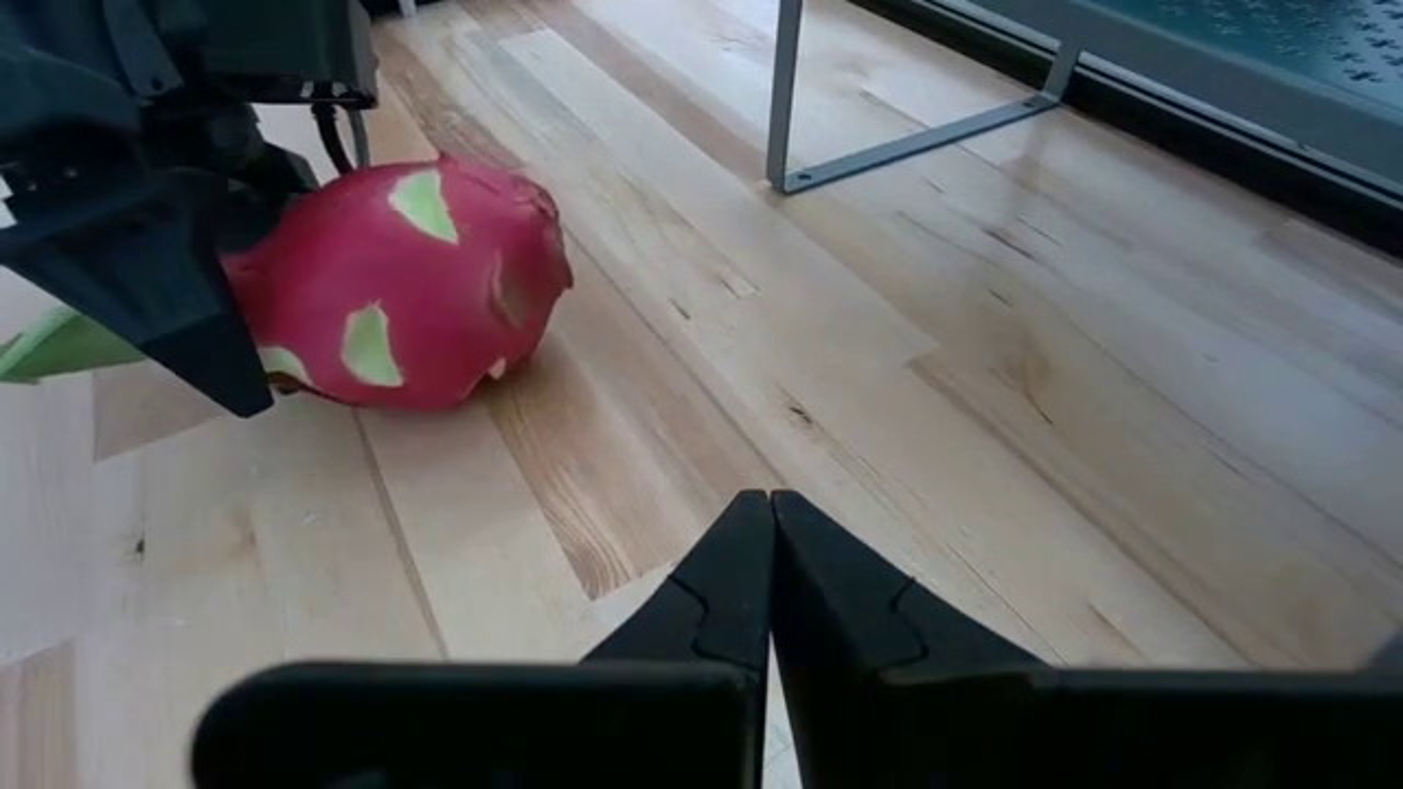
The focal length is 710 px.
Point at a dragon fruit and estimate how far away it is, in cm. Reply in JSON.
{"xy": [402, 283], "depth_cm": 22.8}
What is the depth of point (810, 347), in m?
0.301
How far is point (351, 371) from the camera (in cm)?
23.2
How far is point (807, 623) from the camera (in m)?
0.076
